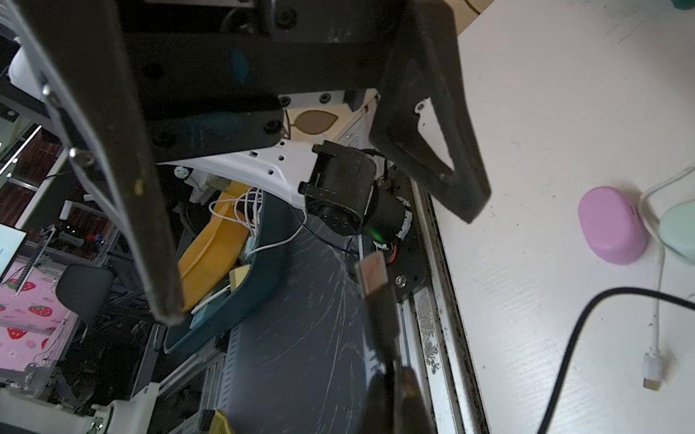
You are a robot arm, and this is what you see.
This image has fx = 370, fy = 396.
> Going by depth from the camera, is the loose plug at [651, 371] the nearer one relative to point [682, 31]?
yep
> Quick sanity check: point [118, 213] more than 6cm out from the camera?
yep
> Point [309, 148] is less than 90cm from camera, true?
yep
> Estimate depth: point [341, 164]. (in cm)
Roughly 44.3cm.
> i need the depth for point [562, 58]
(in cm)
Point [562, 58] sits about 38.7cm away.
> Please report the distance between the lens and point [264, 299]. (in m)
The camera is 0.733m from point [264, 299].
